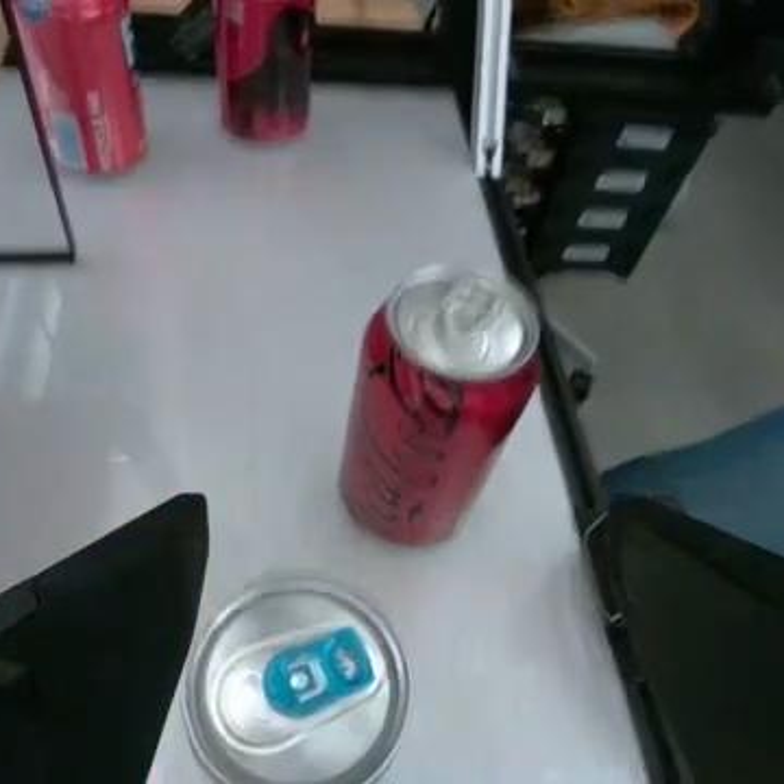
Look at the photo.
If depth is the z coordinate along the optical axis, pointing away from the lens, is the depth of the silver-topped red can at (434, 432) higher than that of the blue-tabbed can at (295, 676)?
yes

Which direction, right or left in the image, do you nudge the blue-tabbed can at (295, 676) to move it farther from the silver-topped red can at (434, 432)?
left

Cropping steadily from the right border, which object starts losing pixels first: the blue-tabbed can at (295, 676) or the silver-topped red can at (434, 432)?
the silver-topped red can

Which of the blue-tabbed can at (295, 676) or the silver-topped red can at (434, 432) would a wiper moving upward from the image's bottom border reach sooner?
the blue-tabbed can

